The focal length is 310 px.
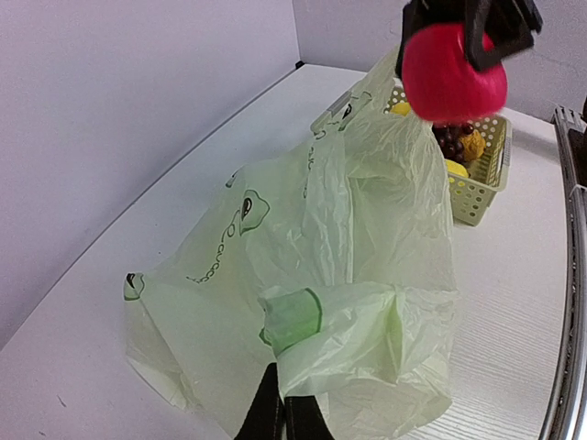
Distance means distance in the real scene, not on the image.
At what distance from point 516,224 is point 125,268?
60.4 cm

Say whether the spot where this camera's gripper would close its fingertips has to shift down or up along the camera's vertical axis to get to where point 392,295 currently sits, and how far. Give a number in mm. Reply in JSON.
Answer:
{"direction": "up", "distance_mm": 27}

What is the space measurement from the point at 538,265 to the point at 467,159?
0.21m

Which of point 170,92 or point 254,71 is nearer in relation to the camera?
point 170,92

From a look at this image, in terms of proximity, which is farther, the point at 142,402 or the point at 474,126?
the point at 474,126

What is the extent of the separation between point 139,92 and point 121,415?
1.670 ft

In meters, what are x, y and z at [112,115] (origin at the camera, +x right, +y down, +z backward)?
(-0.295, -0.170, -0.461)

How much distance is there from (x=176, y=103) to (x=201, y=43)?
0.452 feet

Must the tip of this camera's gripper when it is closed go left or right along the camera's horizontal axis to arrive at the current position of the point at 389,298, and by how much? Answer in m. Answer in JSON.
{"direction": "right", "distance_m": 0.033}

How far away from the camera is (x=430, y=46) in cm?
16.5

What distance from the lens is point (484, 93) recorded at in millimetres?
157

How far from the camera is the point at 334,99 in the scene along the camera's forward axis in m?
0.68

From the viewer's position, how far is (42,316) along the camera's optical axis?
39.1 cm

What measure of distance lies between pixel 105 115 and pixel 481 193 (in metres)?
0.58

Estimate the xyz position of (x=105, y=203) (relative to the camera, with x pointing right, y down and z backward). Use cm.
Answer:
(-32.8, -1.9, -50.7)

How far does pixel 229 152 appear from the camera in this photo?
0.59m

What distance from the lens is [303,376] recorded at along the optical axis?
7.8 centimetres

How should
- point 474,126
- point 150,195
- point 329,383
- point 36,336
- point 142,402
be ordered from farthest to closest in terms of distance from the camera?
point 150,195 > point 474,126 > point 36,336 > point 142,402 > point 329,383

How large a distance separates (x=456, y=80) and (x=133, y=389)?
441mm

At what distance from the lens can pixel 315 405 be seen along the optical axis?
0.07 metres

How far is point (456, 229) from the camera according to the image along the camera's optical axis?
0.39 metres

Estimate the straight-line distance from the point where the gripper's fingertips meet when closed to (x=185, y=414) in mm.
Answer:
279

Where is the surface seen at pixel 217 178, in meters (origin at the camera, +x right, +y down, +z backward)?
(-0.119, -0.065, -0.546)

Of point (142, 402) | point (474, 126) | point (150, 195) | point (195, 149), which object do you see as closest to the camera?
point (142, 402)

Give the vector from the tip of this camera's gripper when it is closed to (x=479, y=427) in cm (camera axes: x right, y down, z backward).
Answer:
(20.0, 16.5, -13.1)

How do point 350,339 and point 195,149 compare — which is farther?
point 195,149

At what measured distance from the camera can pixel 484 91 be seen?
157 millimetres
